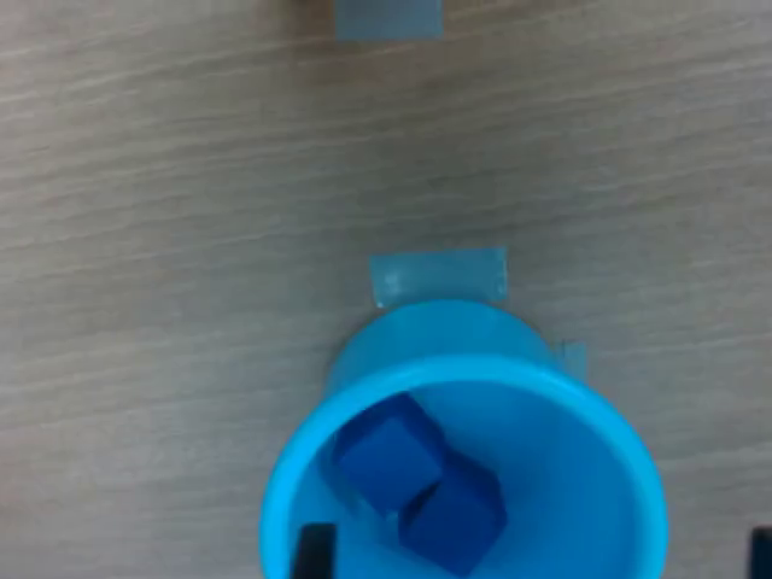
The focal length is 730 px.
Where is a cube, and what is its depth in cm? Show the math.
Pixel: (451, 525)
Edge pixels: (425, 492), (492, 542)
Size in the image = √((492 − 425)² + (542 − 492)²) = 84 px
True size ≈ 2.6 cm
Depth = focal length × true size / size in the image = 730 × 2.6 / 84 = 22.6 cm
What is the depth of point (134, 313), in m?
0.246
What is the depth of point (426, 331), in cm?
20.3
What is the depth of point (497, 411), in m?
0.250
